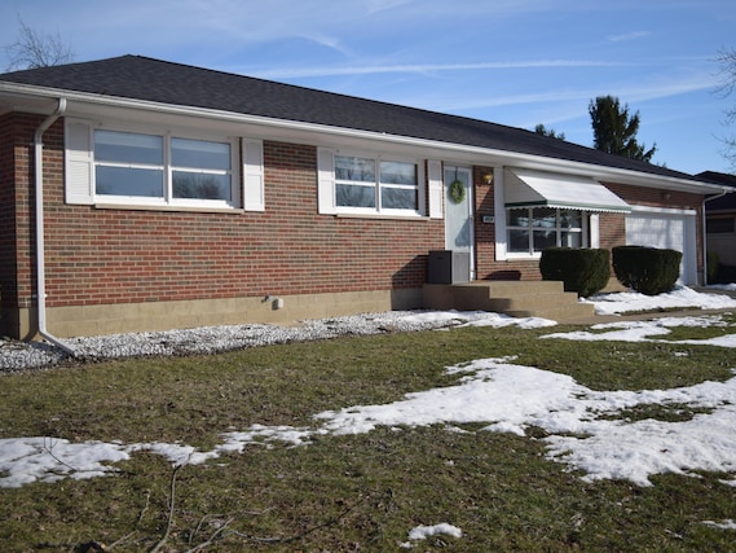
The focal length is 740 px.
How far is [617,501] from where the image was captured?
4215mm

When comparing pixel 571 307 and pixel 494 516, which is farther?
pixel 571 307

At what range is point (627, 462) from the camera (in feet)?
15.9

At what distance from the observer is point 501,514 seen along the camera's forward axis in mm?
3993

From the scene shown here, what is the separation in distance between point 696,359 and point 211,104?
7817 mm

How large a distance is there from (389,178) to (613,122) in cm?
2783

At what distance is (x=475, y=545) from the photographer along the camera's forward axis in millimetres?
3588

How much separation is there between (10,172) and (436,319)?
7.10m

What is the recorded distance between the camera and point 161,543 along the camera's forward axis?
3.40 m

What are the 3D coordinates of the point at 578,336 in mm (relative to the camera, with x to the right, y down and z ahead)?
(3129, 884, 11079)

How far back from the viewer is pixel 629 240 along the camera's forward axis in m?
21.1

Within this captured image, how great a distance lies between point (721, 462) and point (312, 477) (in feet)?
8.75

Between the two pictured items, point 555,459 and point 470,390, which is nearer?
point 555,459

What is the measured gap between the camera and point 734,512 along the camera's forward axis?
408 cm

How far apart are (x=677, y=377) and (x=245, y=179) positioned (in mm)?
7392

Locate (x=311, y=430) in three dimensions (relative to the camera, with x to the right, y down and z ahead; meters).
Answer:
(-0.44, 1.18, 5.66)

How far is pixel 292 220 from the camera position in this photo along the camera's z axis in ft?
42.5

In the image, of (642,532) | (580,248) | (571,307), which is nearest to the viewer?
(642,532)

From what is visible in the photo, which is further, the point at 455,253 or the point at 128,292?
the point at 455,253

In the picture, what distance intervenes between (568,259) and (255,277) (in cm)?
728

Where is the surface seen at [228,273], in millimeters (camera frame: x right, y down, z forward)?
(-2285, -42, 12078)

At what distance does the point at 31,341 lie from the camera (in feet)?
32.5

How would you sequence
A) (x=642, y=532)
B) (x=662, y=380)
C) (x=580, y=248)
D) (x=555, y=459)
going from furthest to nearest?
(x=580, y=248) > (x=662, y=380) > (x=555, y=459) > (x=642, y=532)
